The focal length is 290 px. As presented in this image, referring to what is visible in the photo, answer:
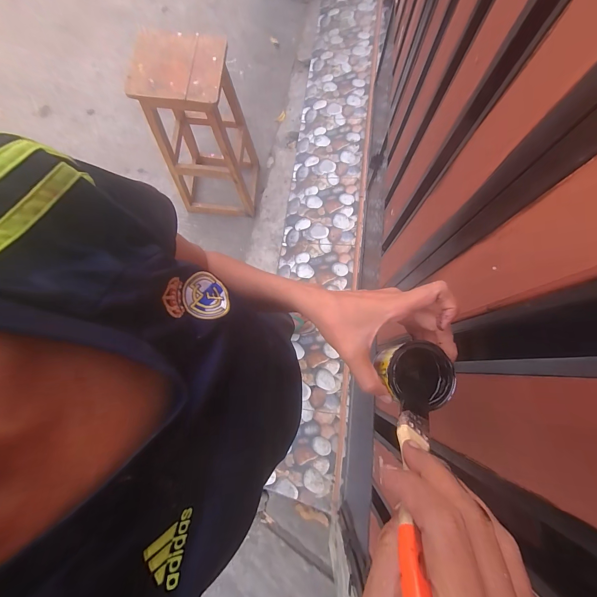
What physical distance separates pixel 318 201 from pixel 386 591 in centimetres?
160.1

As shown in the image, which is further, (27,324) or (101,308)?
(101,308)

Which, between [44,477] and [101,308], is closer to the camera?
[44,477]

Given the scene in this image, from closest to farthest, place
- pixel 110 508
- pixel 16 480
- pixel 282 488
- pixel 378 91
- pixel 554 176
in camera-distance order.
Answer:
pixel 16 480 < pixel 110 508 < pixel 554 176 < pixel 282 488 < pixel 378 91

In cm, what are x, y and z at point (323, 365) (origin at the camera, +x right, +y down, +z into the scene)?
(11.7, 30.3, 135.2)

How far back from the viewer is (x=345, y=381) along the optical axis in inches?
51.39

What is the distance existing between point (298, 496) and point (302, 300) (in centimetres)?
126.9

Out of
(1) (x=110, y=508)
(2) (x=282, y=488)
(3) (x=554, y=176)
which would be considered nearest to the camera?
(1) (x=110, y=508)

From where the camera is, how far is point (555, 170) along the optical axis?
24.3 cm

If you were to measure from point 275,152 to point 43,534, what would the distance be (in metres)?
1.82

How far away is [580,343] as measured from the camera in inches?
8.33

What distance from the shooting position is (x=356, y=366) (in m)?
0.26

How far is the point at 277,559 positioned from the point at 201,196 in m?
1.80

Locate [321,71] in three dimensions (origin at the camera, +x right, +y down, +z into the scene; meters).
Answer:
(0.147, -1.435, 1.786)

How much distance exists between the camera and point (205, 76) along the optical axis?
3.147 ft

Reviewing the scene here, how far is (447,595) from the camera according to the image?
0.344ft

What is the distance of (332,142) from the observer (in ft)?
5.46

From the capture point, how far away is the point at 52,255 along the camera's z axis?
170mm

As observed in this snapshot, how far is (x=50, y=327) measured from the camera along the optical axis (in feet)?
0.51

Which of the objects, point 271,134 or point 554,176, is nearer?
point 554,176

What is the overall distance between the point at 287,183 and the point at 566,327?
5.247 feet

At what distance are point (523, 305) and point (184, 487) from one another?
32.4 centimetres

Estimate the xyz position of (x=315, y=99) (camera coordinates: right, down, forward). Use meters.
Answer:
(0.108, -1.226, 1.748)
